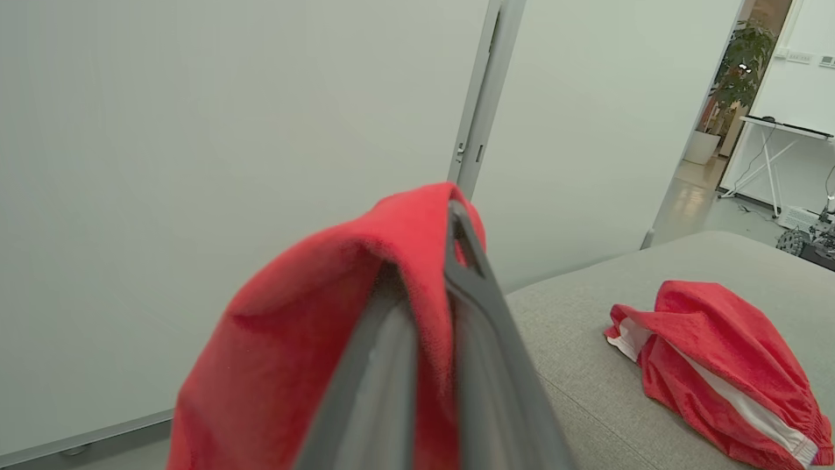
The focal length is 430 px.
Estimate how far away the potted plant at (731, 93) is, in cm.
382.7
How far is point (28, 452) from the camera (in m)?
0.506
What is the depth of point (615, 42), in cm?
93.3
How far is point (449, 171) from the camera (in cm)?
78.5
